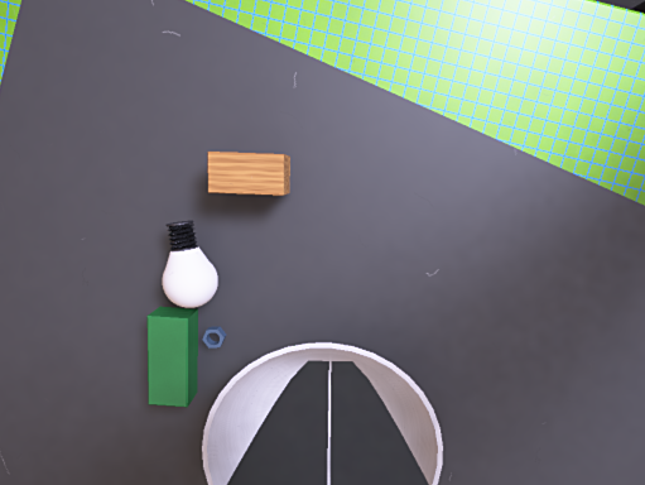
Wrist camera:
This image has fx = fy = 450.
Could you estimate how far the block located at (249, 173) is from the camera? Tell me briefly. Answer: The block located at (249, 173) appears at a camera distance of 10.2 in.
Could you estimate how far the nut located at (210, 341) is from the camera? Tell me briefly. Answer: The nut located at (210, 341) appears at a camera distance of 12.0 in.
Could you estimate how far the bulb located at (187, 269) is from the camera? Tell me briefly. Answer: The bulb located at (187, 269) appears at a camera distance of 10.7 in.
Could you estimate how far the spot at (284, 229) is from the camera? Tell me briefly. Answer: The spot at (284, 229) appears at a camera distance of 11.6 in.
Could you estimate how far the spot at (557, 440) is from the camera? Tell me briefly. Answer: The spot at (557, 440) appears at a camera distance of 12.2 in.
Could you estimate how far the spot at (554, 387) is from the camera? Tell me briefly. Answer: The spot at (554, 387) appears at a camera distance of 12.0 in.
